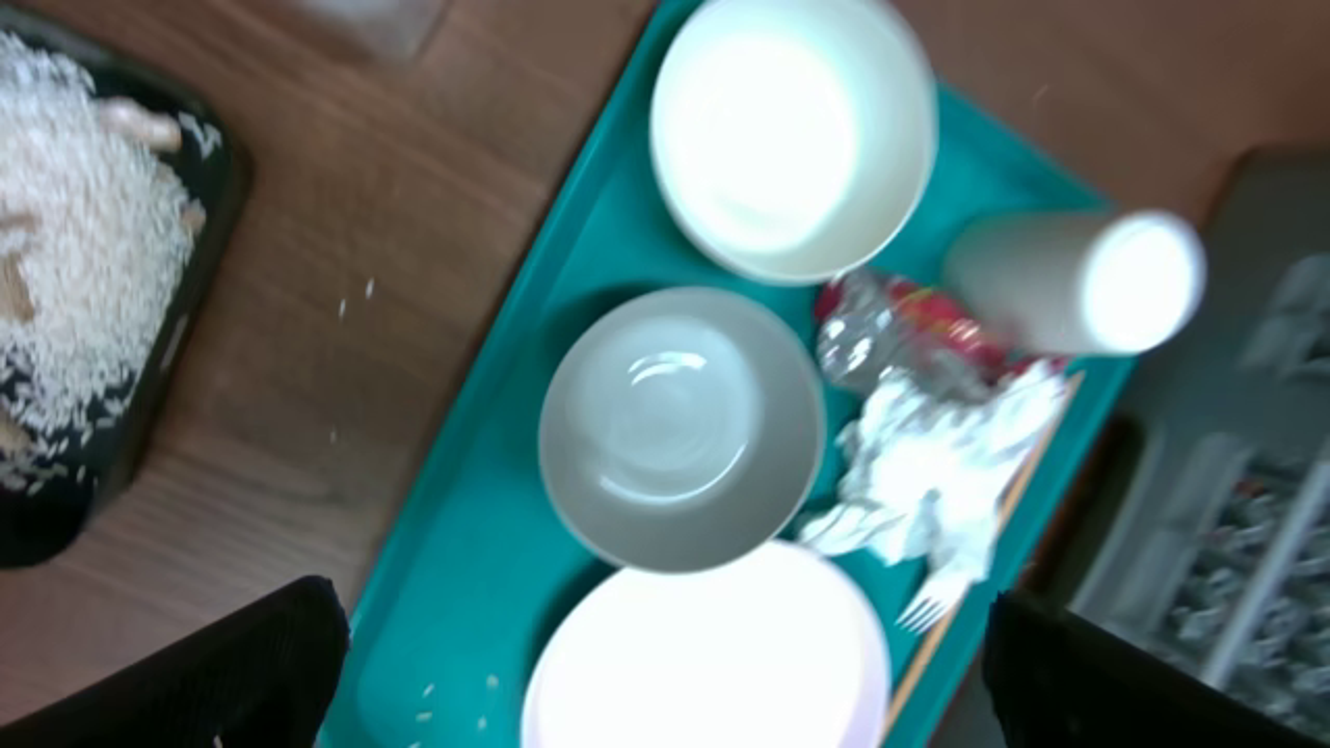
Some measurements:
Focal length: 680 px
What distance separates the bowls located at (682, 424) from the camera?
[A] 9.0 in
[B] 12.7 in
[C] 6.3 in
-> [B]
